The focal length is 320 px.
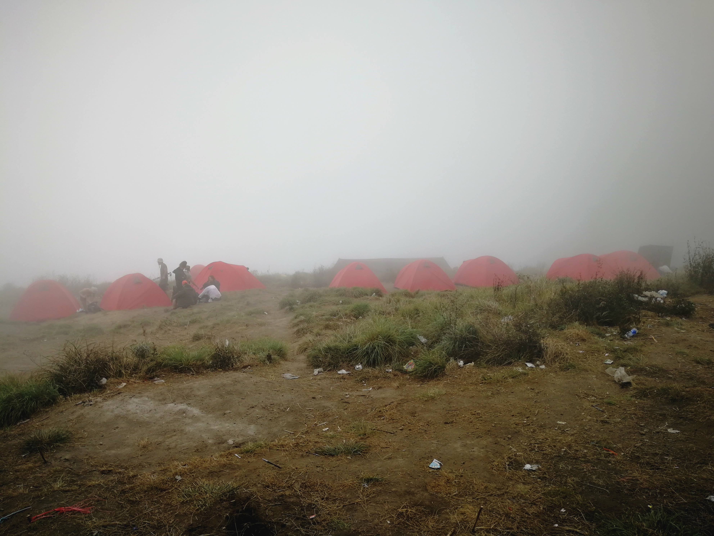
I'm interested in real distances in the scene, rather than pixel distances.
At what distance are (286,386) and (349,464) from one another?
95.0 inches

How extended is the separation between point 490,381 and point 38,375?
21.3 ft

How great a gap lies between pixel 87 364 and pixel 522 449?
577 cm

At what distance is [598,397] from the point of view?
384cm

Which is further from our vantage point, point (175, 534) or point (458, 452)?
point (458, 452)

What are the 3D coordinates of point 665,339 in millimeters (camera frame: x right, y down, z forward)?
(5106, 1190, 5340)

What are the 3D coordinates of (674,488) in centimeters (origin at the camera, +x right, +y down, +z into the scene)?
(218, 151, 221)

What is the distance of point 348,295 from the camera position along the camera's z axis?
540 inches

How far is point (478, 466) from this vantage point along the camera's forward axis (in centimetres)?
268

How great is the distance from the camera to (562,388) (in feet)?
13.6

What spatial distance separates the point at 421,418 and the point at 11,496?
3.55 metres

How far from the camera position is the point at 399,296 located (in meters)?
12.0

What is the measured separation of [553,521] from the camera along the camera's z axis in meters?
2.04

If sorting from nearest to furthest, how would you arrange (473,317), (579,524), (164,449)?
(579,524) < (164,449) < (473,317)

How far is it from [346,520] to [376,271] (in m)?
20.6

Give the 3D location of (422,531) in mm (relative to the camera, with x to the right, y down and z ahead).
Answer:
(407, 1642, 2012)

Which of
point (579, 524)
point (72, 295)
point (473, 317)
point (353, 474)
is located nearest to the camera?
point (579, 524)

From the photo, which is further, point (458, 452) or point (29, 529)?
point (458, 452)

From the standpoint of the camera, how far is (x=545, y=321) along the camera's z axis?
21.2 feet

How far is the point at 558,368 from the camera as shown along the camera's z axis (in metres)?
4.75

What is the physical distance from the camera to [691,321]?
6141mm

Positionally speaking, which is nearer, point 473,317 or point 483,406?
point 483,406

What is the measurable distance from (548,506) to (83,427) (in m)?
4.50
